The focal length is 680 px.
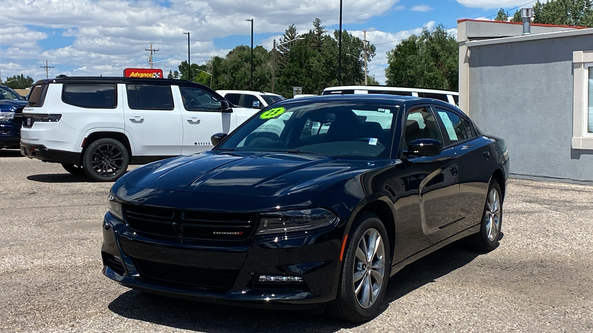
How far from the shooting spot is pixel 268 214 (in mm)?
4023

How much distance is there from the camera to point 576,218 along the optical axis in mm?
9023

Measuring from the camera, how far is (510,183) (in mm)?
13180

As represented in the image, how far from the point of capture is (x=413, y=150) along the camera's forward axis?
17.1ft

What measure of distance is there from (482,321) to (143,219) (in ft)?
7.70

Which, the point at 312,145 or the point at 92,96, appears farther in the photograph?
the point at 92,96

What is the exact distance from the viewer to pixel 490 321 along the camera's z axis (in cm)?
460

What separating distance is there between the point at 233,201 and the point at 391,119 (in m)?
1.90

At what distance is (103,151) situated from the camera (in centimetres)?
1244

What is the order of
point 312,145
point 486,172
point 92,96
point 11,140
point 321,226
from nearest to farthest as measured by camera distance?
1. point 321,226
2. point 312,145
3. point 486,172
4. point 92,96
5. point 11,140

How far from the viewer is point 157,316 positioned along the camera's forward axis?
15.0 feet

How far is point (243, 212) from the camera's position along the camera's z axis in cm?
402

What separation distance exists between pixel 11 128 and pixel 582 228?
13.9 meters

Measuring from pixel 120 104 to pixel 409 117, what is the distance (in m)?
8.14

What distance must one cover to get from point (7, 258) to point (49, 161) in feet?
20.5

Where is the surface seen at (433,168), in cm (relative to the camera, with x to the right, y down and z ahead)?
(112, 2, 555)

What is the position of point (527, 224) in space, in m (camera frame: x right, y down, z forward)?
(2.88, 0.72, 8.50)

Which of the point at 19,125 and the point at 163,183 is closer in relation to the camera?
the point at 163,183

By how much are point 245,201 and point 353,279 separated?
862 mm

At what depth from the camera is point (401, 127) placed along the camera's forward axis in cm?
544

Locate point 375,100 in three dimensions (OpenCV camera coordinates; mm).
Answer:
(678, -570, 5840)

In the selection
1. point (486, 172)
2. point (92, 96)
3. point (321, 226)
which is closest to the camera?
point (321, 226)

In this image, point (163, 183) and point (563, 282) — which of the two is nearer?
point (163, 183)
